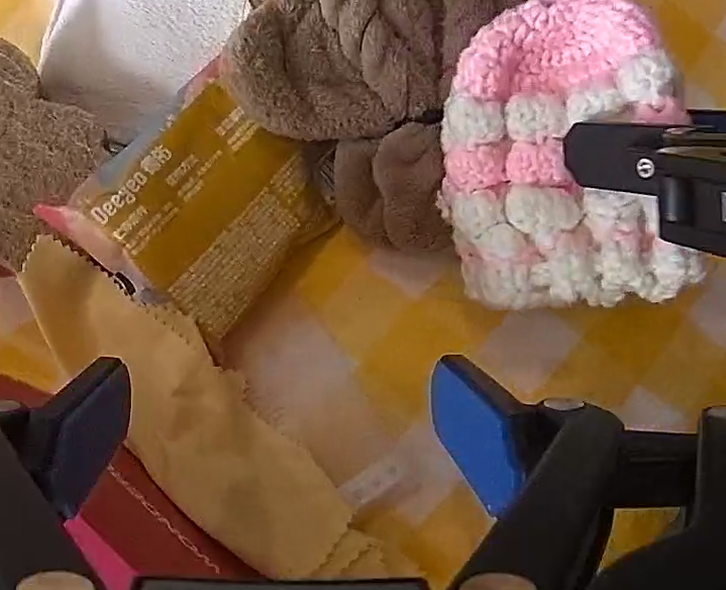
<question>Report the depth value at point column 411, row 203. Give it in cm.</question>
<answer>I'd say 24.5 centimetres.</answer>
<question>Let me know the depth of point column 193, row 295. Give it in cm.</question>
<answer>I'd estimate 24.8 centimetres.</answer>
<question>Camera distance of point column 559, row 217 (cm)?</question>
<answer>Around 20.8 centimetres.</answer>
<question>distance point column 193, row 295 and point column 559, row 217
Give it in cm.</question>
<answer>Around 12.1 centimetres.</answer>
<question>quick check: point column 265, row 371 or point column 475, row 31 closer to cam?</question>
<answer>Point column 475, row 31 sits closer.</answer>
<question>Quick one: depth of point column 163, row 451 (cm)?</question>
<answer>I'd say 24.5 centimetres.</answer>
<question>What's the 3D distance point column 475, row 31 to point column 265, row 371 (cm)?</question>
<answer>Close to 14.1 centimetres.</answer>
